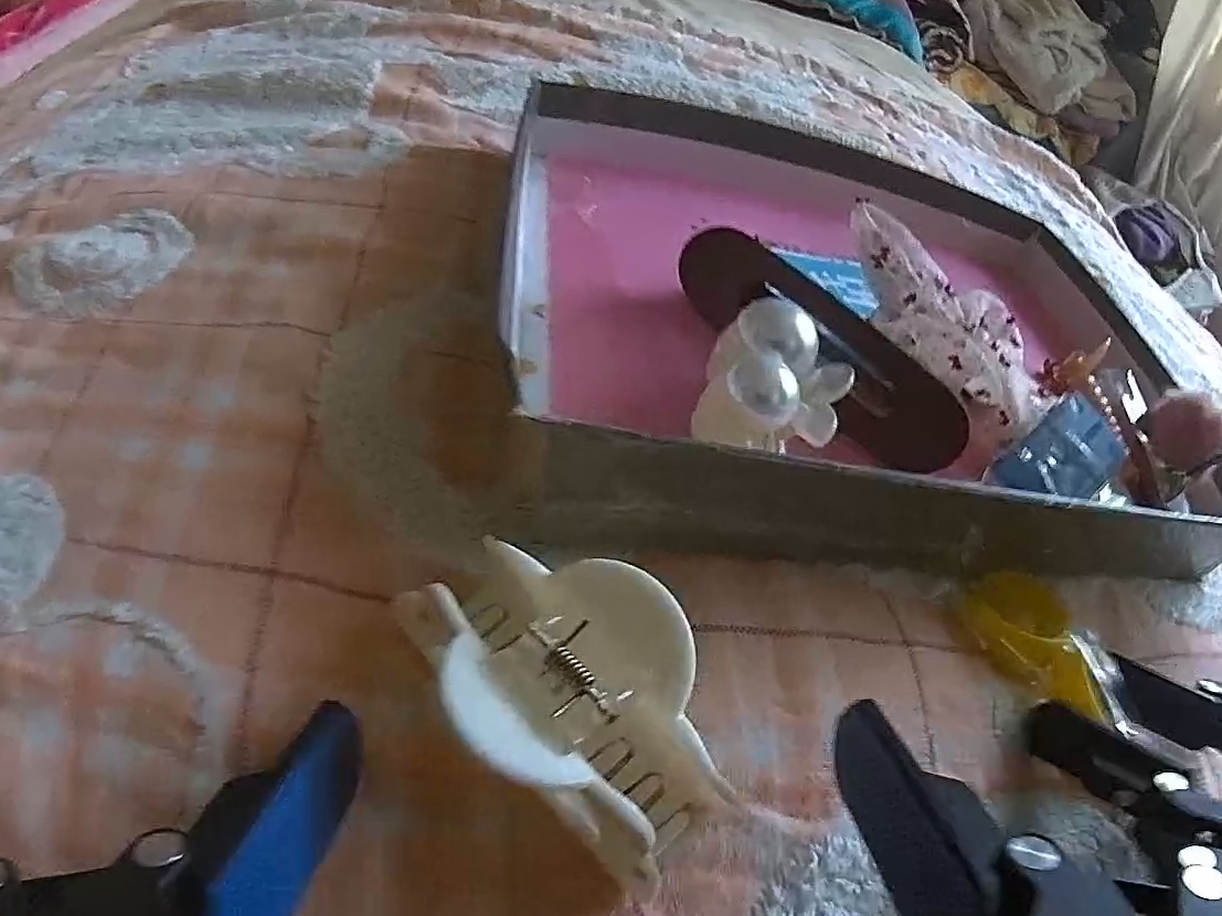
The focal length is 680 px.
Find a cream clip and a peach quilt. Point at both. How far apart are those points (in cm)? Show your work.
Cream clip: at (566, 672), depth ≈ 10.4 cm
Peach quilt: at (82, 478), depth ≈ 13.7 cm
Gap in the image plane ≈ 13.1 cm
Depth gap = 13.7 − 10.4 = 3.3 cm
Total distance = √(gap in the image plane² + depth gap²) = √(13.1² + 3.3²) = 13.5 cm
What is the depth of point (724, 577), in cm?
16.0
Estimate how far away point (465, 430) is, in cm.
17.0
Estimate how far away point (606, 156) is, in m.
0.278
